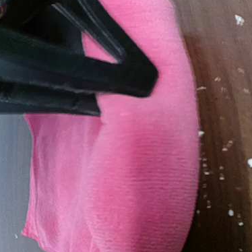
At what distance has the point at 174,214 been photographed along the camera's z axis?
6.8 centimetres

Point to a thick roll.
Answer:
(150, 165)

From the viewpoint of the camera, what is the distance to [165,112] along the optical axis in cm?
7.8

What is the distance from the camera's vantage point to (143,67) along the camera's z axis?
0.08 meters

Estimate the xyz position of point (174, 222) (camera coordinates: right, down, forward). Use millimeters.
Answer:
(15, 31, 67)

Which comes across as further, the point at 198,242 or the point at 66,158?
the point at 66,158

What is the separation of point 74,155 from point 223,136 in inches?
4.03

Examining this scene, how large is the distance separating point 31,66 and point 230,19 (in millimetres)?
99

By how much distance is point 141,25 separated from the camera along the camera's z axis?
0.09 m

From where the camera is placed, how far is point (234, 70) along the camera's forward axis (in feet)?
0.32

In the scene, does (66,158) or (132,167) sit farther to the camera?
(66,158)

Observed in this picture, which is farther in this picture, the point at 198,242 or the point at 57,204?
the point at 57,204

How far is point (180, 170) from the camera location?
7.1 cm

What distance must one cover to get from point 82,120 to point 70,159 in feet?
0.10

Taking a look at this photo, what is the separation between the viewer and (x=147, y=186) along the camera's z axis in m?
0.07

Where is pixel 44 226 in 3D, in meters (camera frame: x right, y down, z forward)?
(-0.071, 0.086, 0.174)

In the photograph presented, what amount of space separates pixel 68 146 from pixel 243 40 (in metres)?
0.13

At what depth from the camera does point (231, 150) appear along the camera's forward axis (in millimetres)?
91
